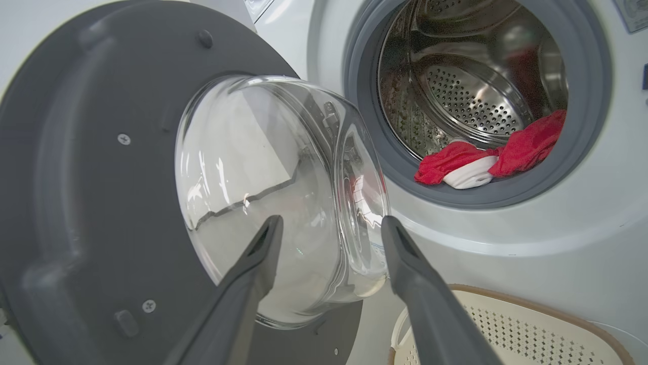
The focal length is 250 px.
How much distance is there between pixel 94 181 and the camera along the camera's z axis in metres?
0.141

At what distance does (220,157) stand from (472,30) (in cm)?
62.5

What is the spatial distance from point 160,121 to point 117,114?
0.028m

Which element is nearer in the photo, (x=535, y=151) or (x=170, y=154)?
(x=170, y=154)

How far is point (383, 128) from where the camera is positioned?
0.484 metres

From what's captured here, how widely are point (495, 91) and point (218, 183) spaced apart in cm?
67.1

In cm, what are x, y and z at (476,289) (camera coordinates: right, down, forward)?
(27.7, 19.5, 43.8)

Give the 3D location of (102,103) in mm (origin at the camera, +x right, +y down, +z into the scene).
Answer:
(-142, -50, 155)

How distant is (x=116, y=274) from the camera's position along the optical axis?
13.6cm

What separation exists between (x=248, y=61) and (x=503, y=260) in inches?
18.56

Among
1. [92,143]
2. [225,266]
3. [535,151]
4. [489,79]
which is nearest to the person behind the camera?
[92,143]

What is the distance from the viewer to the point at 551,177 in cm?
29.0

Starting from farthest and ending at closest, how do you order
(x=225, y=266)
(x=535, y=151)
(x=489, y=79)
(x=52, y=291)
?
1. (x=489, y=79)
2. (x=535, y=151)
3. (x=225, y=266)
4. (x=52, y=291)

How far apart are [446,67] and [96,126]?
0.679 metres

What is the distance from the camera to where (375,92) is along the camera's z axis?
17.80 inches

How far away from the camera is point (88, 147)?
14.3 cm

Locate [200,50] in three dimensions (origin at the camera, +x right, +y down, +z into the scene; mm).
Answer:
(-115, -123, 231)

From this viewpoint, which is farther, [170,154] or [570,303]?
[570,303]

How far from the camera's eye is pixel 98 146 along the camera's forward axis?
14.8cm

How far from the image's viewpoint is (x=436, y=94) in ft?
2.084

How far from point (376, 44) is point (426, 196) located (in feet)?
0.899

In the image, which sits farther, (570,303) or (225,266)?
(570,303)

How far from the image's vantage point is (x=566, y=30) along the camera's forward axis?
207 mm
